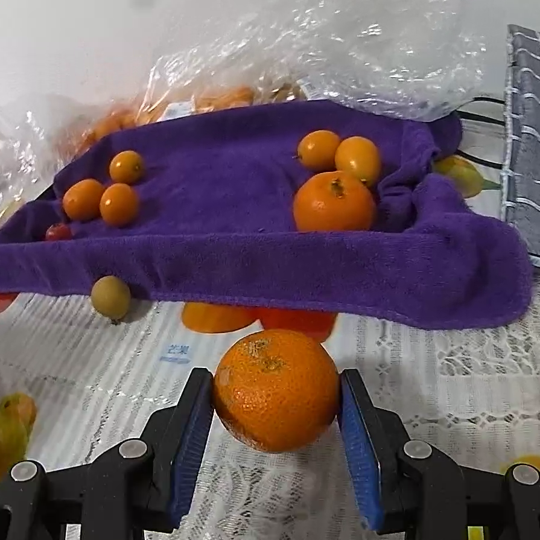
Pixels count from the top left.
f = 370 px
Which is physically smaller: the orange at (276, 381), or the small yellow fruit at (108, 294)?
the small yellow fruit
Toward which side of the image, left or right, must the small yellow fruit at (108, 294) move to be horizontally centred?
right
From the camera's point of view, does the purple towel at (178, 242) need to move closer or farther to get to the orange at (276, 381)?
closer
Determine if the small yellow fruit at (108, 294) sits right or left of the orange at (276, 381) in the picture.
left
Look at the orange at (276, 381): is the purple towel at (178, 242) to its left or its right in the photo?
left
hey, quick one: if someone slid the orange at (276, 381) over to the small yellow fruit at (108, 294), would it be getting closer to the camera or farther from it?
farther
If someone slid the orange at (276, 381) over to the small yellow fruit at (108, 294), would it travel up or down in the frame?
up
For moving the purple towel at (178, 242) to the orange at (276, 381), state the direction in the image: up or down.
down
